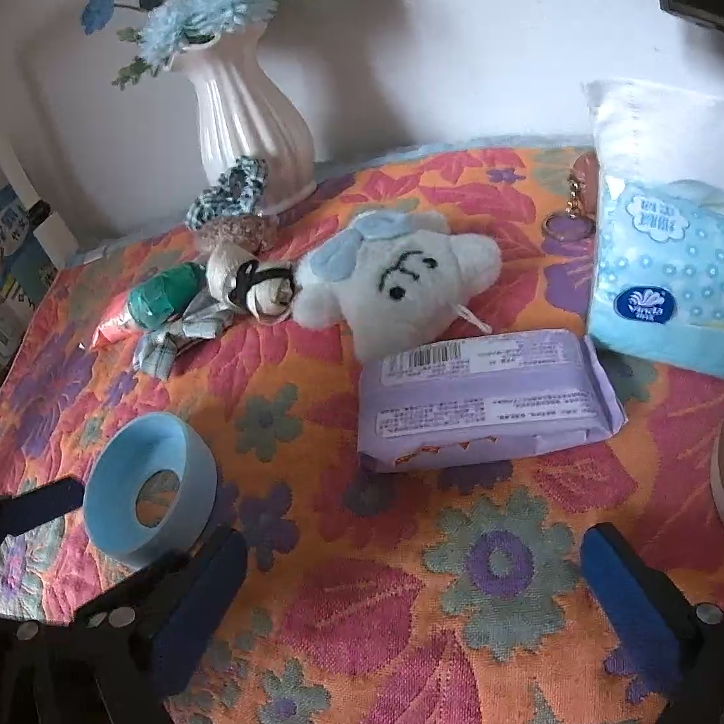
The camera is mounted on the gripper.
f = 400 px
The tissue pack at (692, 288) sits 9.9 centimetres from the camera.
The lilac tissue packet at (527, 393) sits 11.7 centimetres from the camera.
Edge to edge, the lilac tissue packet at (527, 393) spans 4.1 centimetres.
